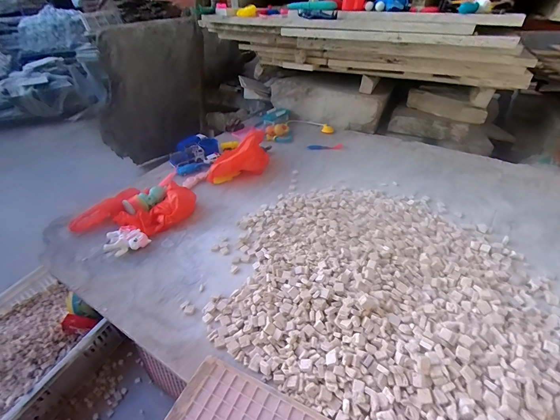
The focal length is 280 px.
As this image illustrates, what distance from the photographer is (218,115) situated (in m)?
1.377

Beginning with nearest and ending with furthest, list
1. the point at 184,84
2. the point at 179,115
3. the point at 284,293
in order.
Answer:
1. the point at 284,293
2. the point at 184,84
3. the point at 179,115

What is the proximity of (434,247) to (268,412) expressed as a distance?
40.2cm

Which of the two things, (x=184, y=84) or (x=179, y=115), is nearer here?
(x=184, y=84)

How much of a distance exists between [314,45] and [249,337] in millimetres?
873

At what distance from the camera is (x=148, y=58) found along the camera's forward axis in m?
1.072

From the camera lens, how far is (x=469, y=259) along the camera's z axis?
0.531 m

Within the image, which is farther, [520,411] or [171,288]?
[171,288]

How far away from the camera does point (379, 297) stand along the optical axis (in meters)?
0.459

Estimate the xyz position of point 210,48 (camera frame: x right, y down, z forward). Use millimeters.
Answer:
(-302, -707, 1229)

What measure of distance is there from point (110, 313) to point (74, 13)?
1.796m

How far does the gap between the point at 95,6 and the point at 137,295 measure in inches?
66.48

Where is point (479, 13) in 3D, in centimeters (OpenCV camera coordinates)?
(46.3, -45.6, 65.2)

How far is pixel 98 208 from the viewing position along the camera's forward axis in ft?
2.173

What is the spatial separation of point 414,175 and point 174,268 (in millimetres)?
698

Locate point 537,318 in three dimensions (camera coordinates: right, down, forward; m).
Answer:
(0.400, 0.169, 0.437)

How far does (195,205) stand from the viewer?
740mm

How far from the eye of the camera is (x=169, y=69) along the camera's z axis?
1202mm

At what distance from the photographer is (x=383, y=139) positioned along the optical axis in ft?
3.408

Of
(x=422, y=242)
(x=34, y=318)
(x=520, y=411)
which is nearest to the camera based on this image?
(x=520, y=411)

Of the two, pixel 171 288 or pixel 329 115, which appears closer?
pixel 171 288

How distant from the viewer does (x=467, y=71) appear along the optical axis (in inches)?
33.13

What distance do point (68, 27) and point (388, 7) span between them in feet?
5.948
